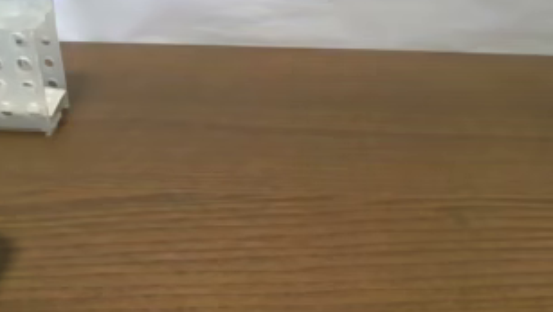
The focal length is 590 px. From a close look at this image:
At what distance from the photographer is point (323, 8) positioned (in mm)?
608

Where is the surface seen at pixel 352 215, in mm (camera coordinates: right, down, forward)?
(51, 40, 397)

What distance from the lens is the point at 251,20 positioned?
61.5 centimetres

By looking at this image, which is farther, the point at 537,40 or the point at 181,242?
the point at 537,40

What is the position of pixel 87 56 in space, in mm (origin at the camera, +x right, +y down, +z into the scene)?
(-190, -100, 592)

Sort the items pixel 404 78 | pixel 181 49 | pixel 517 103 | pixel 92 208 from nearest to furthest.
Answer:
pixel 92 208, pixel 517 103, pixel 404 78, pixel 181 49

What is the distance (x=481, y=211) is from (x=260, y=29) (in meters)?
0.316

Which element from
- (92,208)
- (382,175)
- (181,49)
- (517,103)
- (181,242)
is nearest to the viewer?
(181,242)

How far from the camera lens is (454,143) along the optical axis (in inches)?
18.83

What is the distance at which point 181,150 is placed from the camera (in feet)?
1.496

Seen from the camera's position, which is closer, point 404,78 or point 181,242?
point 181,242

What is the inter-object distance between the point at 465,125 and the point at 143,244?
292 millimetres

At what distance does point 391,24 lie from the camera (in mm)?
617

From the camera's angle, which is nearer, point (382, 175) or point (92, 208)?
point (92, 208)

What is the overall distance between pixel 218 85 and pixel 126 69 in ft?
0.315

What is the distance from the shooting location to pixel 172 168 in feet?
1.426

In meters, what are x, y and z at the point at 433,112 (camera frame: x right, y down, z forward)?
(0.138, -0.038, 0.521)

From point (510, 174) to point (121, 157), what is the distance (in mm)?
294

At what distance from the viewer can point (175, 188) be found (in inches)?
16.35

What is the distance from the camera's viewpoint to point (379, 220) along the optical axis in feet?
1.290

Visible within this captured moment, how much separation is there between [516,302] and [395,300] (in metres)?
0.070

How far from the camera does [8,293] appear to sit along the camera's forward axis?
1.074ft

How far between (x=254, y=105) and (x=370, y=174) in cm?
13.2
